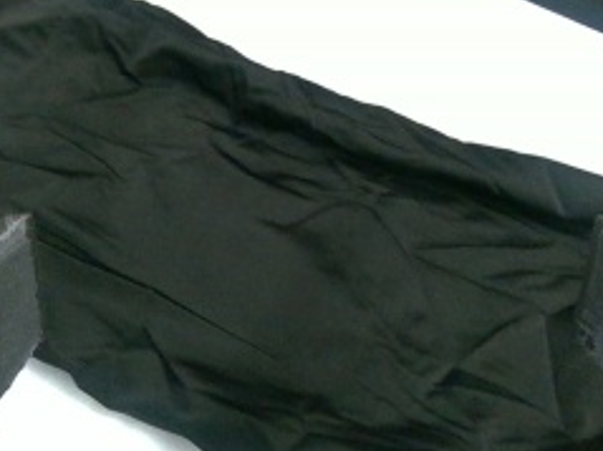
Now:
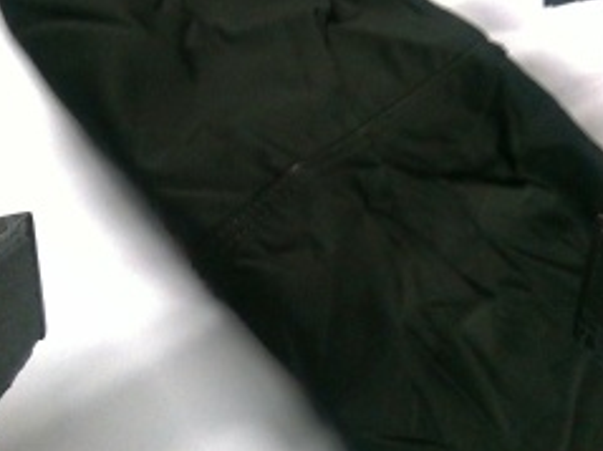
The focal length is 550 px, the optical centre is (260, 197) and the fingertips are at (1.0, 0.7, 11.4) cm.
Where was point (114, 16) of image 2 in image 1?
out of view
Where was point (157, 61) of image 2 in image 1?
out of view
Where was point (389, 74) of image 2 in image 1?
[17, 56]
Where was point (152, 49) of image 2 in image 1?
out of view
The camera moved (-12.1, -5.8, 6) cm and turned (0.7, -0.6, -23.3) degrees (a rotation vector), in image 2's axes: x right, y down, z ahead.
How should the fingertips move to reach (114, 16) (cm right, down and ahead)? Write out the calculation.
Match in image 1: out of view, so can't triangulate
Estimated depth ≈ 16.0 cm
Right of the camera = (x − centre x) × depth ÷ focal length = (114 − 260) × 16.0 ÷ 550 = -4.2 cm
Down from the camera = (y − centre y) × depth ÷ focal length = (16 − 197) × 16.0 ÷ 550 = -5.3 cm
Offset = (right, down, depth) − fingertips = (-4.2, -5.3, 16.0) − (1.0, 0.7, 11.4) = (-5.2, -6.0, 4.6) cm
If I closed now, would that point be between the fingertips? no
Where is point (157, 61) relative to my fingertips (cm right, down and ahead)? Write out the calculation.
Match in image 1: out of view, so can't triangulate
Estimated depth ≈ 15.7 cm
Right of the camera = (x − centre x) × depth ÷ focal length = (157 − 260) × 15.7 ÷ 550 = -2.9 cm
Down from the camera = (y − centre y) × depth ÷ focal length = (61 − 197) × 15.7 ÷ 550 = -3.9 cm
Offset = (right, down, depth) − fingertips = (-2.9, -3.9, 15.7) − (1.0, 0.7, 11.4) = (-3.9, -4.6, 4.3) cm
If I closed now, would that point be between the fingertips? no
